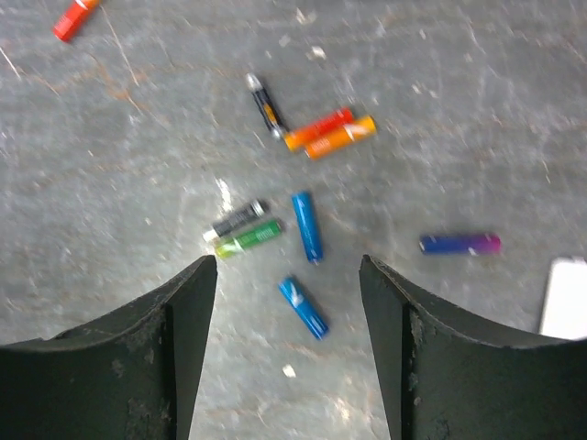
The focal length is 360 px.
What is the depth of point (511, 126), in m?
0.210
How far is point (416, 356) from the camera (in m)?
0.085
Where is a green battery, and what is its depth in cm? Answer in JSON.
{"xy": [235, 245], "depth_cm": 22.4}
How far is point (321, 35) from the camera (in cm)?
22.2
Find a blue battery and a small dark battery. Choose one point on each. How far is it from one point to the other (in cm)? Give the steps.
Blue battery: pixel (290, 288), depth ≈ 22.0 cm
Small dark battery: pixel (271, 118), depth ≈ 21.9 cm
Offset in the image plane ≈ 10.4 cm
Depth offset = 22.0 - 21.9 = 0.1 cm
Total distance = √(offset in the image plane² + depth offset²) = √(10.4² + 0.1²) = 10.4 cm
